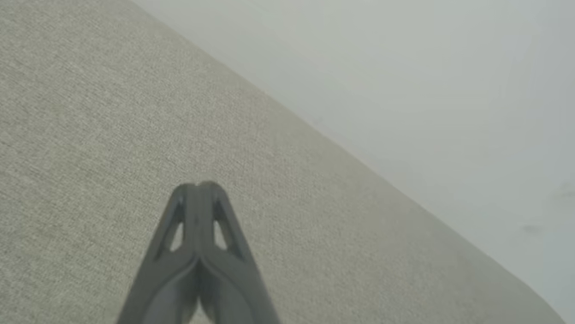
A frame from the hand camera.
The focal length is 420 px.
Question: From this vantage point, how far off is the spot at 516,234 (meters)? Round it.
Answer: 0.89 m

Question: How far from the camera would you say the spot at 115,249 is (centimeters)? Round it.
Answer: 20 cm

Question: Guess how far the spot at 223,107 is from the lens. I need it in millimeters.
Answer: 372 mm

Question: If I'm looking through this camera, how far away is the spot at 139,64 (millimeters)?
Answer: 327 mm

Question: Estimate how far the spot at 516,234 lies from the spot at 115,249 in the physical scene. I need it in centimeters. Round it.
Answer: 88 cm

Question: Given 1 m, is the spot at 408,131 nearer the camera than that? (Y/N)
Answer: Y

